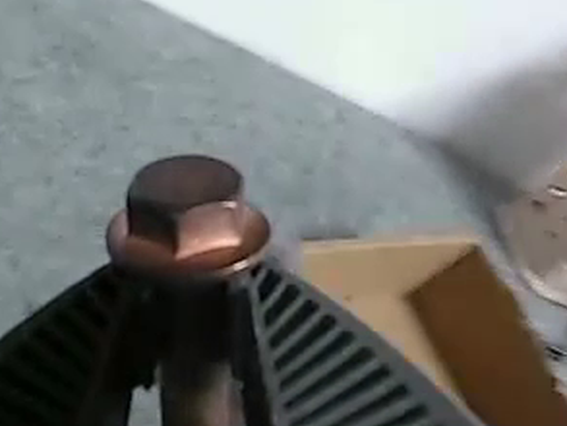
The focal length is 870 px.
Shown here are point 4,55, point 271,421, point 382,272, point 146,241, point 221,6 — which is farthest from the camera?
point 221,6

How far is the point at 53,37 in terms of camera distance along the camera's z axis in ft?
1.296

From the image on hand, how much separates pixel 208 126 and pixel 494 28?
213mm

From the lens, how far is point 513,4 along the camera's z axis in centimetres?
53.7

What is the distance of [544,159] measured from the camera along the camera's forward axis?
672mm

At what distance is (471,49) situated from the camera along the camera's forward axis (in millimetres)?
561

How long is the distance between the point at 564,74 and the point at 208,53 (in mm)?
257

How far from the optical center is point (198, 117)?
44.1 centimetres

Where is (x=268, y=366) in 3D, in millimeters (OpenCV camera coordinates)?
(-2, 17, 101)

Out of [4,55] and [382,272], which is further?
[382,272]

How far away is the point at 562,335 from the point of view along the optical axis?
56.5 centimetres

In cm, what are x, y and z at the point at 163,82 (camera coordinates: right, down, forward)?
(-6.1, -6.6, 43.7)

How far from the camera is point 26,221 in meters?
0.317

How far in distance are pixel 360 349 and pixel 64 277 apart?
0.750ft

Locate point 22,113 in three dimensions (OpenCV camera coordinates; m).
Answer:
(-0.107, -0.041, 0.350)

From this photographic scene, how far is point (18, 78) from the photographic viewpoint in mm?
361

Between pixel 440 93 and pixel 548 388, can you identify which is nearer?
pixel 548 388

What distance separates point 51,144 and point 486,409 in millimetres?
243

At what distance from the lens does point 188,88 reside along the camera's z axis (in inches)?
17.81

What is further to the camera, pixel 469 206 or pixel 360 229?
pixel 469 206

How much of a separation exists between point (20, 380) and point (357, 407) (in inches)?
1.51

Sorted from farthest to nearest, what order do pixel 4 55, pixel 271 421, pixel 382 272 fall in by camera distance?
pixel 382 272 → pixel 4 55 → pixel 271 421

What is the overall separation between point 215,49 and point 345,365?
16.25 inches
